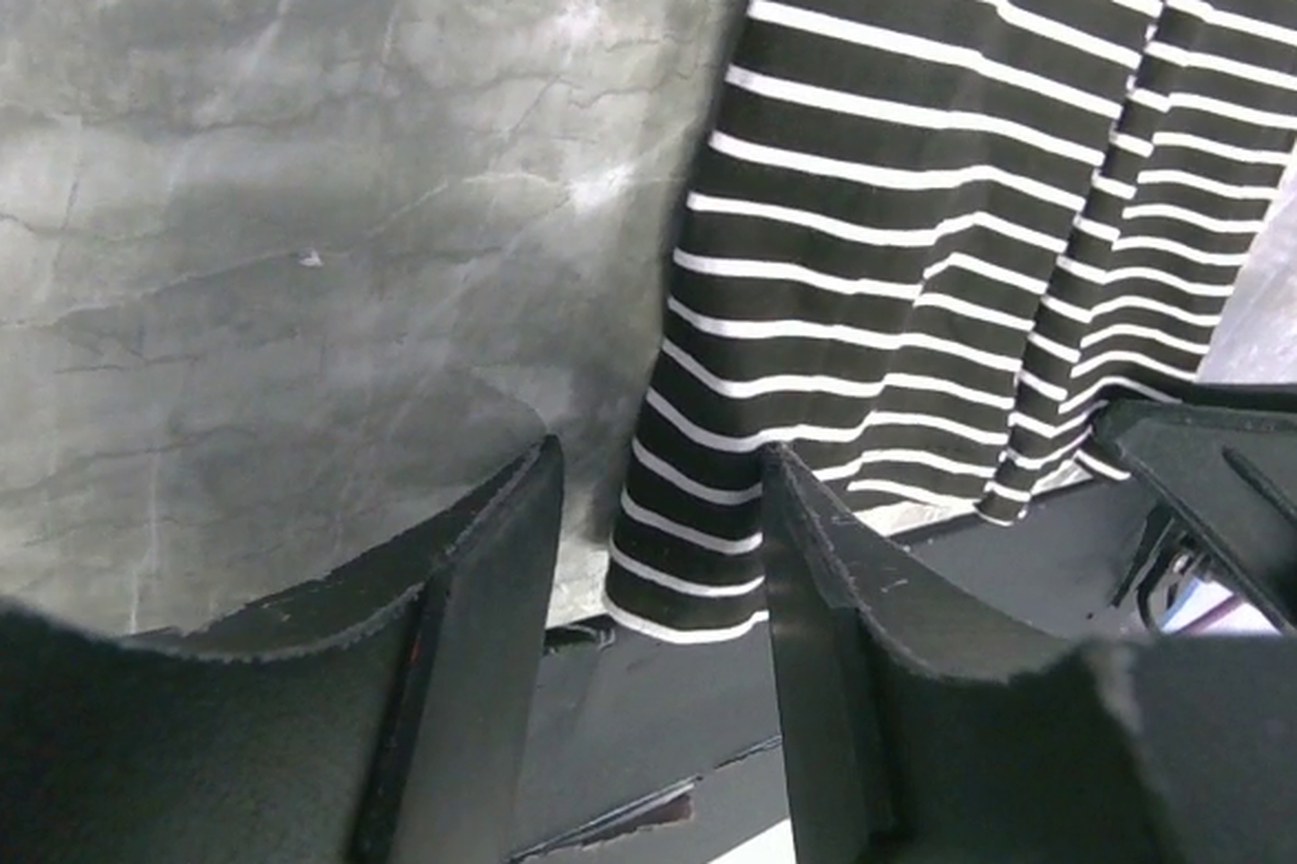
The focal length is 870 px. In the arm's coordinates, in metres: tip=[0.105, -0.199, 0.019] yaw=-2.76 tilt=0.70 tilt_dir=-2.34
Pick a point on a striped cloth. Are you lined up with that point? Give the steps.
Striped cloth: at (1032, 58)
Where the gripper would land if lowered vertically: (622, 430)
Gap right in the picture ≈ 0.087 m
Gap up in the picture ≈ 0.055 m
Picture right, in the arm's axes = (cos(yaw), sin(yaw)) = (cos(-2.76), sin(-2.76)) = (-0.928, -0.372)
Picture up, in the arm's axes = (-sin(yaw), cos(yaw)) = (0.372, -0.928)
Move = gap right · picture right + gap up · picture up = 0.087 · (-0.928, -0.372) + 0.055 · (0.372, -0.928) = (-0.060, -0.083) m
Goal = tip + move = (0.105, -0.199) + (-0.060, -0.083) = (0.045, -0.282) m
Distance to move = √((-0.060)² + (-0.083)²) = 0.102 m
Lined up (within 0.02 m)? 0.102 ≥ 0.02, so no
